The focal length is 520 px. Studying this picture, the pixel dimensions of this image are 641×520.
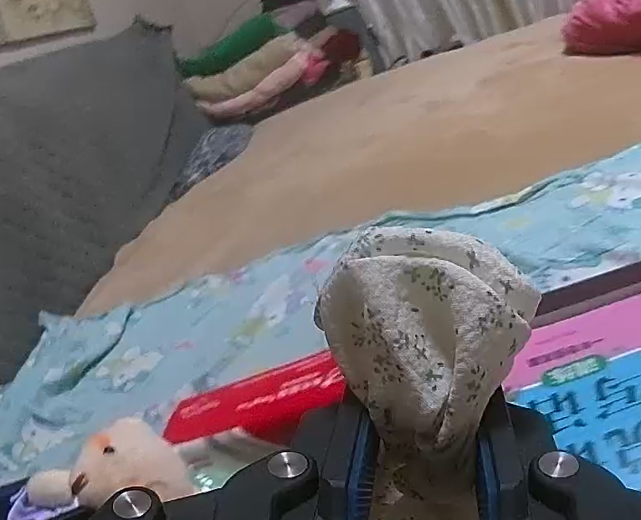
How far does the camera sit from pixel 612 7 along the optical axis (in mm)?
872

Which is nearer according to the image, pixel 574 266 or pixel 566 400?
pixel 566 400

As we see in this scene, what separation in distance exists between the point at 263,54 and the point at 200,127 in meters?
0.373

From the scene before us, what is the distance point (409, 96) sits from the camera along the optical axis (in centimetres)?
129.0

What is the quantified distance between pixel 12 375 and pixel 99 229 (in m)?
0.479

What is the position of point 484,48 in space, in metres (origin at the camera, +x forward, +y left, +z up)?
(1.499, -0.508, 0.683)

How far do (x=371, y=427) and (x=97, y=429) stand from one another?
1.943 feet

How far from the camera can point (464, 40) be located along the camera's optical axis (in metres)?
2.601

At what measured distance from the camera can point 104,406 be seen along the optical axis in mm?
613

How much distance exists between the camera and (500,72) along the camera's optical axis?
1155mm

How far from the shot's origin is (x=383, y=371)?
0.089 m

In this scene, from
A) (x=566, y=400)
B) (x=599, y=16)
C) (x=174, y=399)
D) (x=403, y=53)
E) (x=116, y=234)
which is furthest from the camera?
(x=403, y=53)

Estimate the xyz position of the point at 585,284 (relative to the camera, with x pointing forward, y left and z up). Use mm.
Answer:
(374, -210, -22)

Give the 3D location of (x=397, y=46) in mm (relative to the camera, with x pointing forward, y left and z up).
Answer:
(2677, -393, 1184)

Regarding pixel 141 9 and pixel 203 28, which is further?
pixel 203 28

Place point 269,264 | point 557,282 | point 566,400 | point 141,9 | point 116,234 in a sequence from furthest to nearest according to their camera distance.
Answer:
point 141,9, point 116,234, point 269,264, point 557,282, point 566,400

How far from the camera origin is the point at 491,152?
75.3 cm

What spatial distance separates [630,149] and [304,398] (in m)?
0.523

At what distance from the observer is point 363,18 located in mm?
2618

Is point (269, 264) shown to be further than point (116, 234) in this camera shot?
No

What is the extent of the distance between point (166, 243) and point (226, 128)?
85.3cm

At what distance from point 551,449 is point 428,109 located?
3.672 ft

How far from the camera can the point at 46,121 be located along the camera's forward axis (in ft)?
3.811
